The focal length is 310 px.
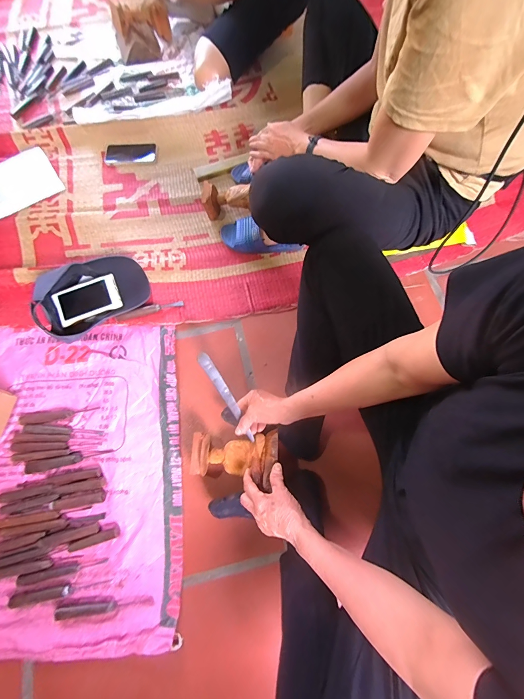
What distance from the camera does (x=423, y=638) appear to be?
0.330 metres

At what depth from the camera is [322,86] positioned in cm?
72.1

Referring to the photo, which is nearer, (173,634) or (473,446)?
(473,446)

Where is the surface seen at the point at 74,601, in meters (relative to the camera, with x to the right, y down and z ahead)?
(-0.351, 0.472, 0.572)

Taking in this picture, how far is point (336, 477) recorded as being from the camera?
64.5cm

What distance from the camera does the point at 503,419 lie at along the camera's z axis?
204 millimetres

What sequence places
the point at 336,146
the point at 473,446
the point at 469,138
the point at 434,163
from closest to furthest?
the point at 473,446, the point at 469,138, the point at 434,163, the point at 336,146

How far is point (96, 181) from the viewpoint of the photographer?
2.962 ft

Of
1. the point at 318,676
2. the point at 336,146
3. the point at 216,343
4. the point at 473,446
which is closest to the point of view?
the point at 473,446

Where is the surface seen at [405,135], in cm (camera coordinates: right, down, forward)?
(22.3, -33.3, 47.4)

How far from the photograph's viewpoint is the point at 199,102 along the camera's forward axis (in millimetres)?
914

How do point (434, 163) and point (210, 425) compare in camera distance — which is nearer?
point (434, 163)

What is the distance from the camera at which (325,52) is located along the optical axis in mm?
702

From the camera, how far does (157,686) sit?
53.0cm

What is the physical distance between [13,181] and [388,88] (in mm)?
1016

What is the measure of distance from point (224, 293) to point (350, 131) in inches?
20.19

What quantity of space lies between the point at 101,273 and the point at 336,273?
594 millimetres

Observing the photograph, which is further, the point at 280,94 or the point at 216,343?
the point at 280,94

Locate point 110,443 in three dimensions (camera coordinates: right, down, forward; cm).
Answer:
(-33.4, 20.8, 67.3)

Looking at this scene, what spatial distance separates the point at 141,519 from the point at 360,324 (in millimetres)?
569

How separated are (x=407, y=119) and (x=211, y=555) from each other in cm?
81.8

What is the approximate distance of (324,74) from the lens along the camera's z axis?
0.720 metres

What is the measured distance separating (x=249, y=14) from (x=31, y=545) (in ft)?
4.972
